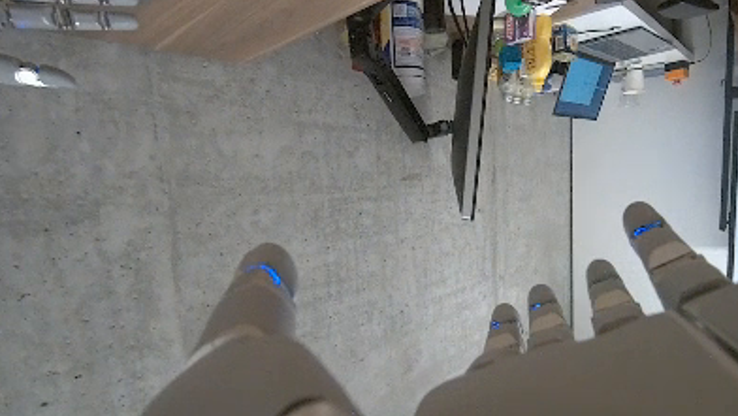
<question>Camera-to-surface at (87, 181) range? Answer in centimetres.</question>
<answer>Somewhere near 87cm.</answer>
<question>Measured from the camera, is the surface at (19, 319) farther than the surface at (390, 349)? (Y/N)</question>
<answer>N.</answer>
<question>What's the camera's distance to the surface at (264, 48)? Answer in centimetres.</question>
<answer>Roughly 92cm from the viewpoint.</answer>
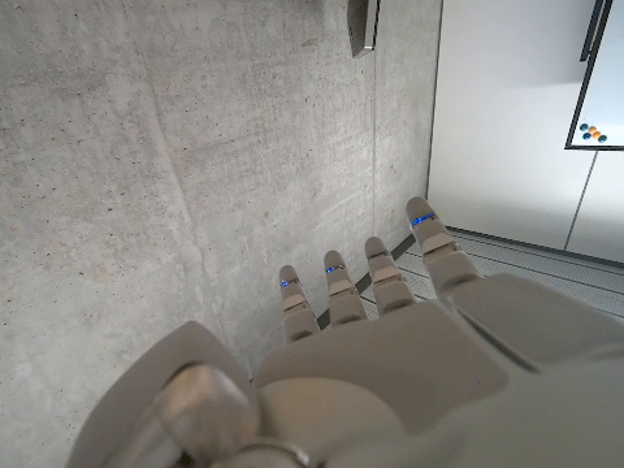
<question>Camera-to-surface at (454, 212) range? Answer in centimetres.</question>
<answer>Somewhere near 247cm.</answer>
<question>Measured from the camera, is the surface at (126, 277) farther than the surface at (239, 131)? (Y/N)</question>
<answer>N.</answer>
<question>What's the camera's distance to the surface at (157, 43)? Answer in centimetres.</question>
<answer>Roughly 81cm from the viewpoint.</answer>
